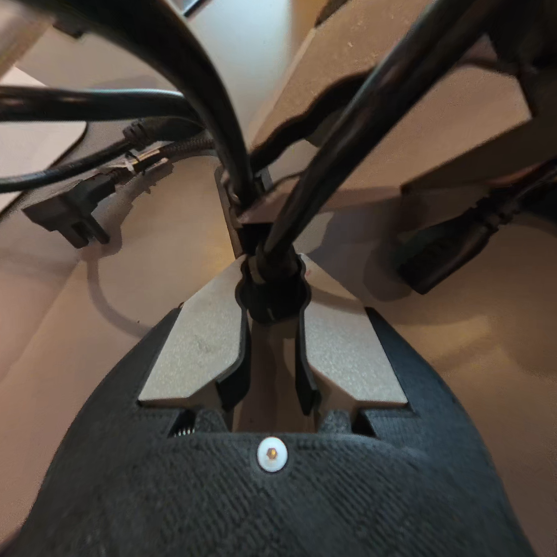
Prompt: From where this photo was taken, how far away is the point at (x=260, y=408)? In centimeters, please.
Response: 15.4 cm

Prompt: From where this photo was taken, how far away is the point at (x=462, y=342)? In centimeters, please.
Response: 16.2 cm

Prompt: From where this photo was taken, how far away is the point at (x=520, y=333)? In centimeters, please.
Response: 16.2 cm

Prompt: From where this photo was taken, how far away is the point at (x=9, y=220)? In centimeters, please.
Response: 19.9 cm

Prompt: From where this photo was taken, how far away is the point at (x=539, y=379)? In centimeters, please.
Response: 15.4 cm

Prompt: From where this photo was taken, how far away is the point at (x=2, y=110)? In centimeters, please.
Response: 6.1 cm

